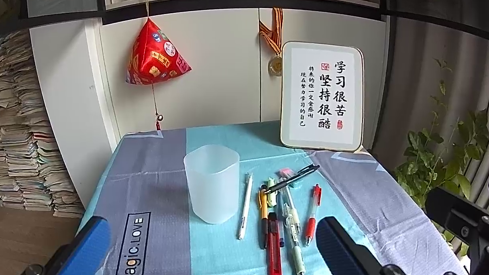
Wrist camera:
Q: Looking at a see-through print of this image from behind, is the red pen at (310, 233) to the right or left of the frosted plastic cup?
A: left
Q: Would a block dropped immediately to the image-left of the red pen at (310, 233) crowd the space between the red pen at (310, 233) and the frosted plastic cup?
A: yes
